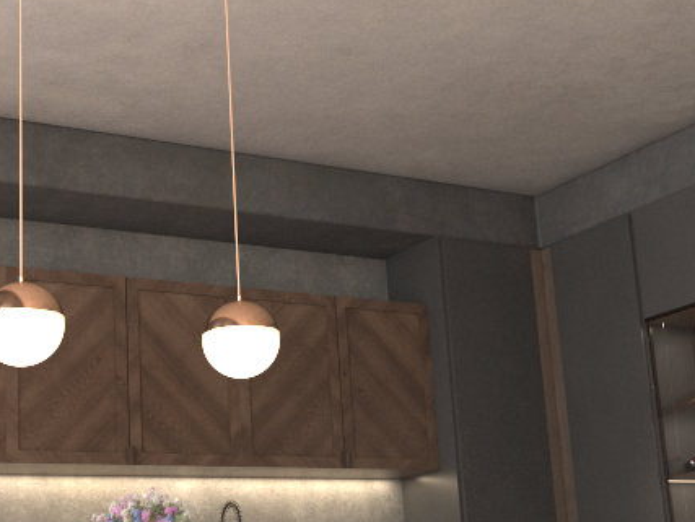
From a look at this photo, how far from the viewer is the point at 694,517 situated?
22.1ft

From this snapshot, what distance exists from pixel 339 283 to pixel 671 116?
6.44ft

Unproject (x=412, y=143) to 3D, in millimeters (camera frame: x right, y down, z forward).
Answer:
(317, -570, 6990)

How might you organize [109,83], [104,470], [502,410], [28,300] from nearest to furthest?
[28,300] → [109,83] → [104,470] → [502,410]

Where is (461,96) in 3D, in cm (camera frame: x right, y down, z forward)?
(51, -74, 644)

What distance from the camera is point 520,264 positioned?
25.3ft

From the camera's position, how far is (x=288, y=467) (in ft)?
22.3

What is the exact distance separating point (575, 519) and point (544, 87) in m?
2.35

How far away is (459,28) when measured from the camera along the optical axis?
5.73m

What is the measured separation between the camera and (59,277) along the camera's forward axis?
643 cm

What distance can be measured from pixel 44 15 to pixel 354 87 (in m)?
1.45

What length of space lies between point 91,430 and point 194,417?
0.51m

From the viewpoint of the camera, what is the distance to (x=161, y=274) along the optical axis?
711 cm

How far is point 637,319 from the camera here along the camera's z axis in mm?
7131

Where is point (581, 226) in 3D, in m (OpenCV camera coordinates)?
(1.24, -0.18, 7.58)

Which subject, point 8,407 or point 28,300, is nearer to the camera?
point 28,300

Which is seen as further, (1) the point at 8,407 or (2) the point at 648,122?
(2) the point at 648,122

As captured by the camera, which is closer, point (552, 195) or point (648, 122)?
point (648, 122)

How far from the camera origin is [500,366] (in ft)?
24.5

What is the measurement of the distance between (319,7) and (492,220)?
8.28 ft

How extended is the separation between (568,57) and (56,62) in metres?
2.13

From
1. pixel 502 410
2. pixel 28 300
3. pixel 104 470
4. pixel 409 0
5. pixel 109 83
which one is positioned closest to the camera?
pixel 28 300

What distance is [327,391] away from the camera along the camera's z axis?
704 centimetres
